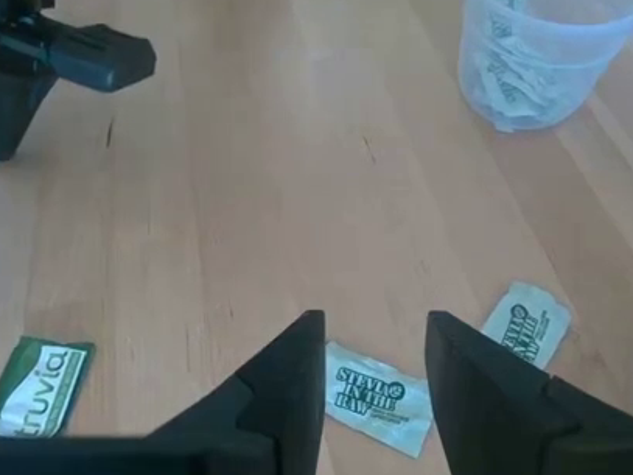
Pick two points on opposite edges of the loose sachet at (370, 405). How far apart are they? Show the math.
Real span ≈ 3.4 cm
Edge pixels: (359, 431), (388, 365)
Span in pixels = √((388 - 359)² + (431 - 365)²) = 72 px
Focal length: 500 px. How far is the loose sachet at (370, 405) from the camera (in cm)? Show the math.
Distance = focal length · real span / span in pixels = 500 · 3.4 / 72 = 23.6 cm
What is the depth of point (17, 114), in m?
0.29
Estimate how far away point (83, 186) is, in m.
0.31
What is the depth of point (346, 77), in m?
0.36
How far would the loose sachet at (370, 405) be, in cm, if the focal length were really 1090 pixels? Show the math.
Distance = focal length · real span / span in pixels = 1090 · 3.4 / 72 = 51.5 cm
